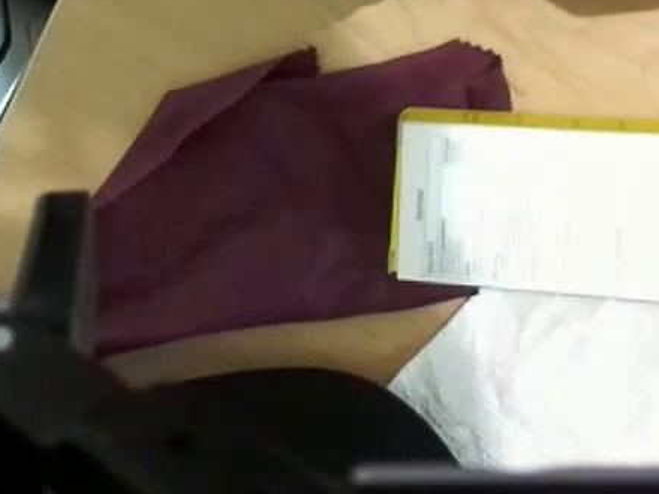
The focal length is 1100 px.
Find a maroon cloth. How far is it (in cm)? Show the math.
Pixel: (240, 202)
Endpoints: (279, 60), (318, 319)
Size in pixels = sqrt((318 - 279)**2 + (319 - 60)**2) = 262 px
Actual size ~ 9.3 cm
Distance from the camera = focal length * actual size / size in pixels = 1100 * 9.3 / 262 = 39.0 cm
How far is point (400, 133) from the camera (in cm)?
34.4
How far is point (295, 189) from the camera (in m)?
0.388
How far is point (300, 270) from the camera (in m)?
0.390
